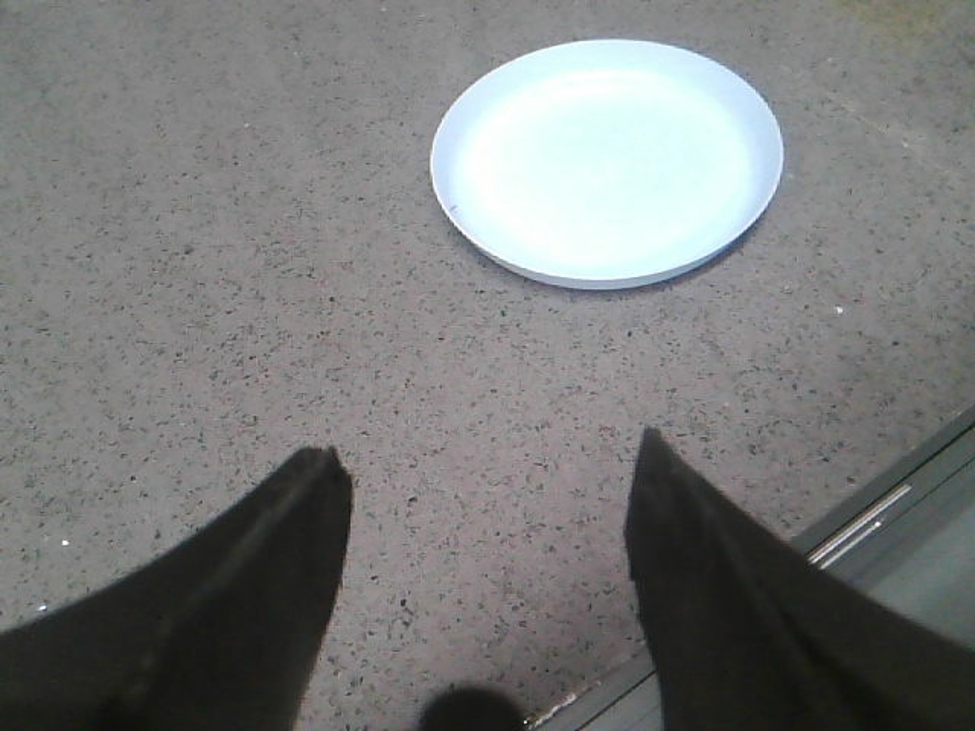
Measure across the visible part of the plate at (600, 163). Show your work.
Real size ≈ 18.1 cm
Edges: (431, 164), (782, 164)
Size in pixels = 782 − 431 = 351 px
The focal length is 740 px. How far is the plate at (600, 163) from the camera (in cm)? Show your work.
Depth = focal length × real size / size in pixels = 740 × 18.1 / 351 = 38.2 cm
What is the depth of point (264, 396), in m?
0.351
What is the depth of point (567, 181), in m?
0.404
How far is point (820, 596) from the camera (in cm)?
7.7
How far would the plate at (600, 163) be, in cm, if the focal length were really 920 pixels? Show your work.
Depth = focal length × real size / size in pixels = 920 × 18.1 / 351 = 47.4 cm
